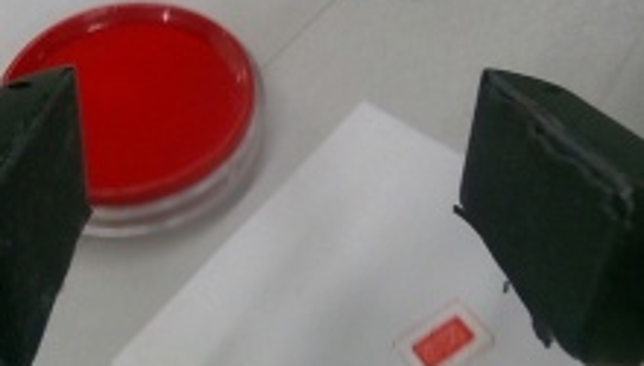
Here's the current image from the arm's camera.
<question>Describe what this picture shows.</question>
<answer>Two dark gripper fingers frame a pale tabletop with a round red-topped dish and a white sheet that has a small red tag on it.</answer>
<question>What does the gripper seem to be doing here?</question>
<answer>It seems to be open and positioned above a table, perhaps about to pick something up.</answer>
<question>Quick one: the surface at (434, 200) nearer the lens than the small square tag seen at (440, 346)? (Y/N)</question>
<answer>N</answer>
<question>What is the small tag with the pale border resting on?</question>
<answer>The white sheet of paper</answer>
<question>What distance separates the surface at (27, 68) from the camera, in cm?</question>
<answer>around 18.1 cm</answer>
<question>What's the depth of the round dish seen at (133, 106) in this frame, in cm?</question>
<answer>around 17.7 cm</answer>
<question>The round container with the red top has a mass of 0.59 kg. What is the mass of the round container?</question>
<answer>0.59 kg</answer>
